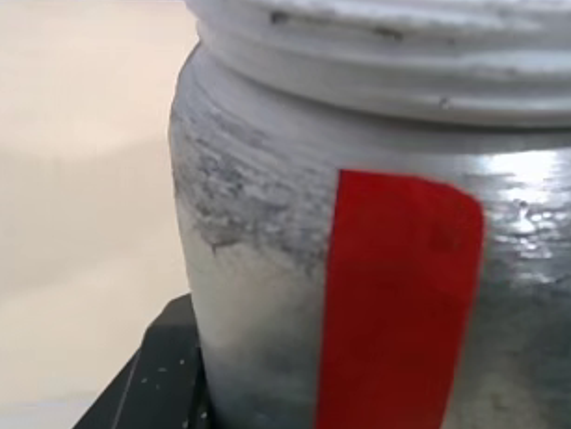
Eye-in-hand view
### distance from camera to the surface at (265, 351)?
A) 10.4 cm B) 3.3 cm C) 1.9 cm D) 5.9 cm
D

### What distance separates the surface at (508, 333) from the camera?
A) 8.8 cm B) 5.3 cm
B

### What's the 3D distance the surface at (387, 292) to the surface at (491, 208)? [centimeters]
1.0 cm

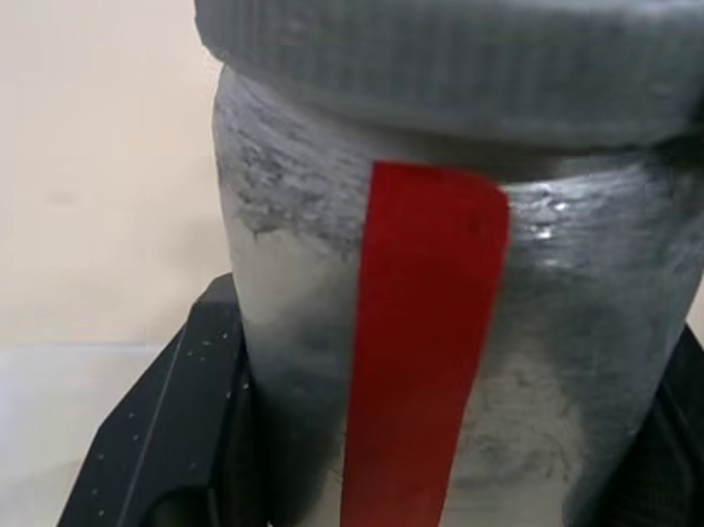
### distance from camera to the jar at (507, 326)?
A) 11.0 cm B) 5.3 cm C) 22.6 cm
B

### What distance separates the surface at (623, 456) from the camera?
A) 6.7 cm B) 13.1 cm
A

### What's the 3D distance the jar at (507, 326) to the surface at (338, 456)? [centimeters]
2.1 cm

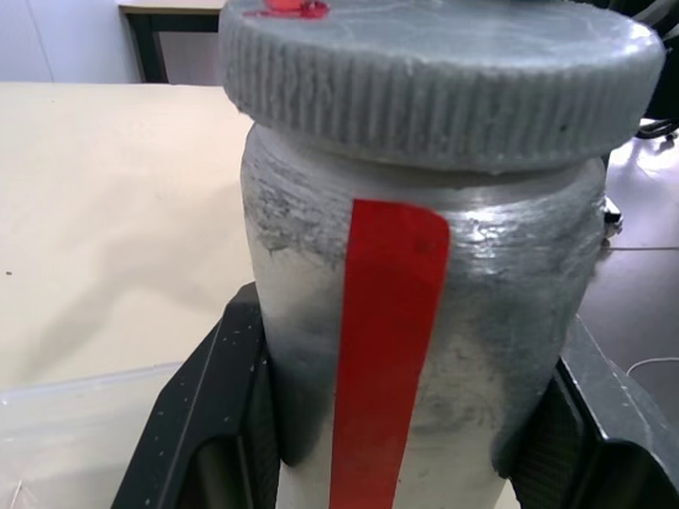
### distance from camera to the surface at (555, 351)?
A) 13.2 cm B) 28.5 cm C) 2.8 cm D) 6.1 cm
D

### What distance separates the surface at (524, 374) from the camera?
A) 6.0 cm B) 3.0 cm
A

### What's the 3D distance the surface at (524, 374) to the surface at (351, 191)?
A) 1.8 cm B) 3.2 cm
B

